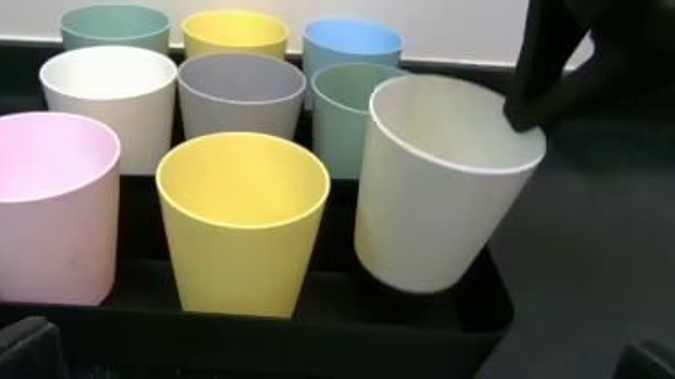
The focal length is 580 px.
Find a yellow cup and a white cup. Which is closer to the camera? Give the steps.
Yellow cup: pixel (241, 183), depth ≈ 31.0 cm
White cup: pixel (424, 179), depth ≈ 23.9 cm
Depths: 23.9 < 31.0
Closer to the camera: white cup
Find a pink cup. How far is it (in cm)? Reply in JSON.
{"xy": [24, 170], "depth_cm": 29.9}
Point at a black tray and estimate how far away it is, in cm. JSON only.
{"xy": [365, 331], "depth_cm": 26.4}
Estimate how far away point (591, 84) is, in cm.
20.1
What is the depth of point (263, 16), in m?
0.478
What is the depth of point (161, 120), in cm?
35.6
